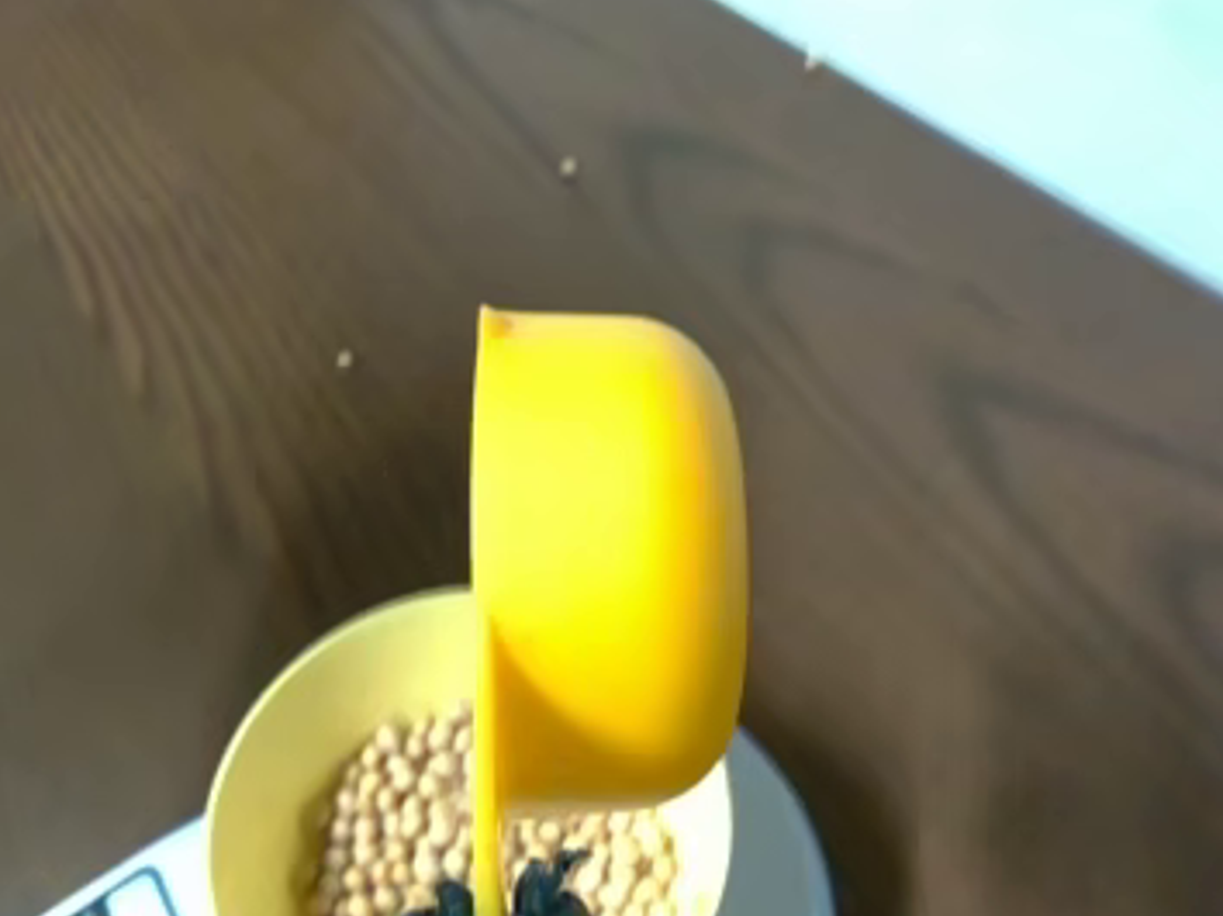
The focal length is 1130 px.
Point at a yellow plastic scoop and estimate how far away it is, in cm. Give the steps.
Pixel: (602, 433)
Edges: (481, 636), (744, 636)
Span in pixels = 744 − 481 = 263 px
Real span ≈ 2.6 cm
Depth = focal length × real span ÷ span in pixels = 1130 × 2.6 ÷ 263 = 11.2 cm
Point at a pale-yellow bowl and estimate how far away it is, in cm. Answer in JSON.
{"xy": [388, 668], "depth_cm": 29.3}
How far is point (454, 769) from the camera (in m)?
0.293
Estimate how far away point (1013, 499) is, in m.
0.372
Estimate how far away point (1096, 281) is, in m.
0.421
